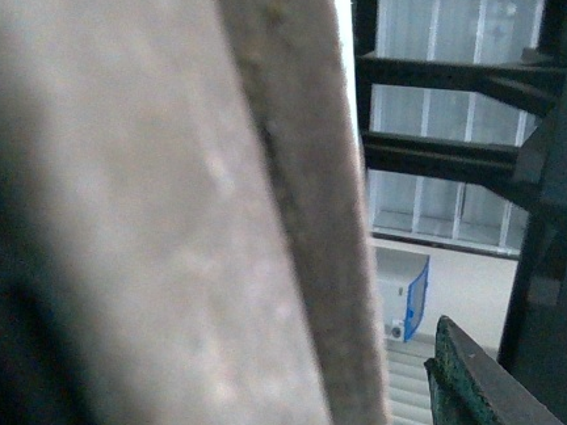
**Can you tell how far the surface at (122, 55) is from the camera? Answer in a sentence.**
In this image, the depth of the surface at (122, 55) is roughly 7.0cm.

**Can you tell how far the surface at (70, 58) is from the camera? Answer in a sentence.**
In this image, the depth of the surface at (70, 58) is roughly 6.5cm.

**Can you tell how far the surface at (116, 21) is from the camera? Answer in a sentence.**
In this image, the depth of the surface at (116, 21) is roughly 7.0cm.

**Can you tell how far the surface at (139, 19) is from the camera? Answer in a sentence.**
In this image, the depth of the surface at (139, 19) is roughly 7.2cm.

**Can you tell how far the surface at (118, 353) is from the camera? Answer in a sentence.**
In this image, the depth of the surface at (118, 353) is roughly 6.6cm.

